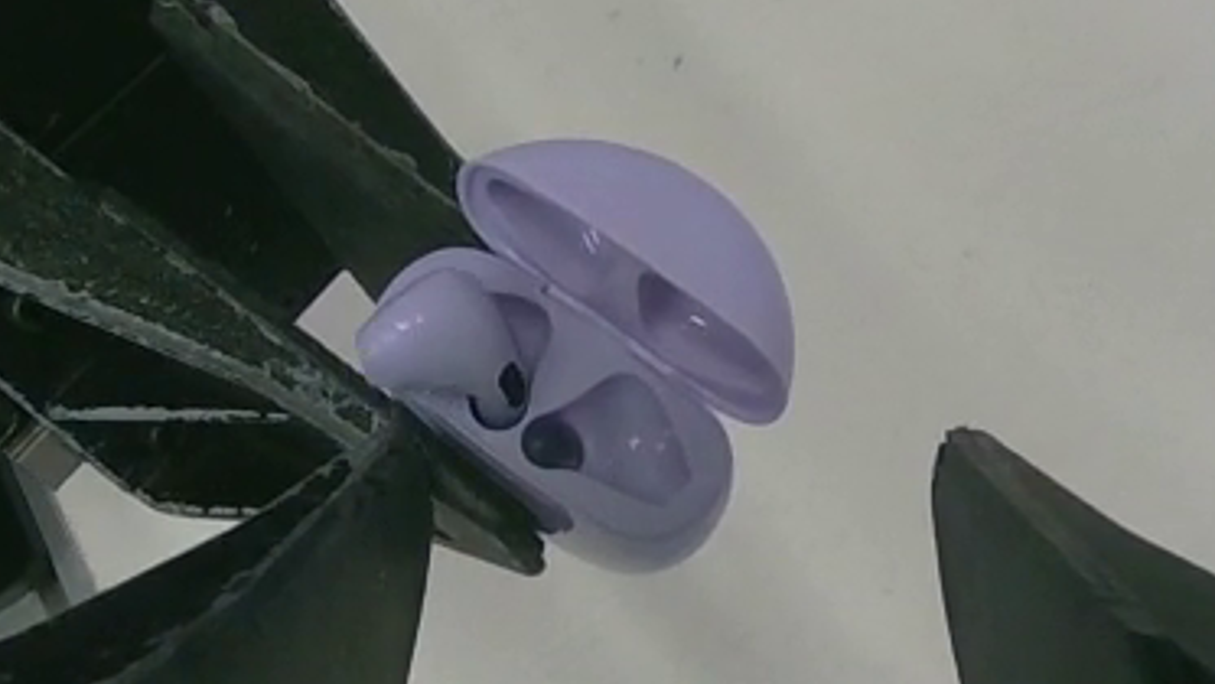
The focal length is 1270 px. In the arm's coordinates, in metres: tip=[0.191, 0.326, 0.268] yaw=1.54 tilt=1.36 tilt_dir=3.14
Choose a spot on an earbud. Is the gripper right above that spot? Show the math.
Earbud: pixel (441, 337)
Going straight down, the gripper lands at: (684, 458)
Offset right in the picture ~ -0.027 m
Offset up in the picture ~ 0.010 m
Picture right, in the arm's axes = (cos(yaw), sin(yaw)) = (cos(1.54), sin(1.54)) = (0.031, 1.000)
Picture up, in the arm's axes = (-sin(yaw), cos(yaw)) = (-1.000, 0.031)
Move = offset right * picture right + offset up * picture up = -0.027 * (0.031, 1.000) + 0.010 * (-1.000, 0.031) = (-0.011, -0.027) m
Target = tip + move = (0.191, 0.326) + (-0.011, -0.027) = (0.180, 0.299) m
Length of the move = sqrt((-0.011)**2 + (-0.027)**2) = 0.029 m
Lined up (within 0.02 m)? 0.029 >= 0.02, so no
